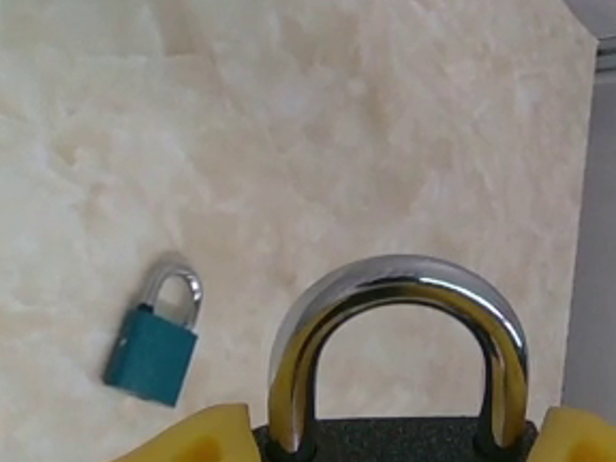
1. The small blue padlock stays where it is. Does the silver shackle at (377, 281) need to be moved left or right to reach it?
left
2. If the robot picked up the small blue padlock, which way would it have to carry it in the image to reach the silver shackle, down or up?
up
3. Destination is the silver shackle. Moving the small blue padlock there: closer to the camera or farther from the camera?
closer
